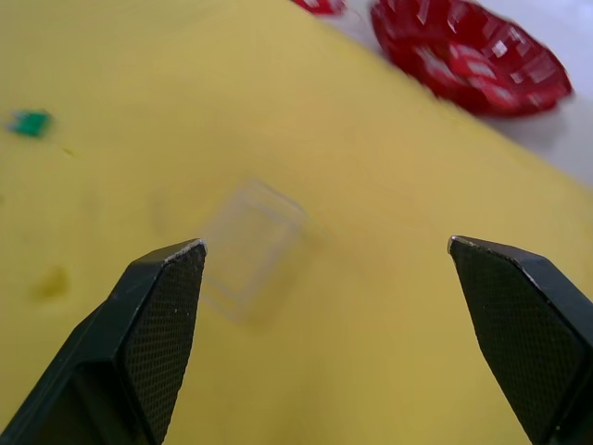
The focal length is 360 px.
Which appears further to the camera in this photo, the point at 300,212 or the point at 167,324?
the point at 300,212

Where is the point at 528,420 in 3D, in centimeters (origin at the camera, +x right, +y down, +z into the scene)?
(4.5, 3.9, 7.0)

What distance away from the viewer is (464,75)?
0.352 m

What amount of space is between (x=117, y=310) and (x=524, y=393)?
3.11 inches

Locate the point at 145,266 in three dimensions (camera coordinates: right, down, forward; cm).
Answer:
(-3.1, 1.0, 7.4)

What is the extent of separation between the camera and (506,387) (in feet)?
0.254

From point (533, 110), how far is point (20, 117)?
437mm

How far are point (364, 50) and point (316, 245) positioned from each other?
9.94 inches

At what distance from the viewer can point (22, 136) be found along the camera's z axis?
18.8 cm

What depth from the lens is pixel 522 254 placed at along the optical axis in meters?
0.077

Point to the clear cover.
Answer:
(247,242)

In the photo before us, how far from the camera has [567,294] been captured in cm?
6.5

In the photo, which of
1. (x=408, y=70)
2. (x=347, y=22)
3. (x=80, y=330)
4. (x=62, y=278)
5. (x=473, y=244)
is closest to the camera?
(x=80, y=330)

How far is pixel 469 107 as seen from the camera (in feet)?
1.131

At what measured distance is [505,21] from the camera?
1.459 ft

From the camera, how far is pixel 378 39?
380mm

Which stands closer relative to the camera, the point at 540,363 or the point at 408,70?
the point at 540,363
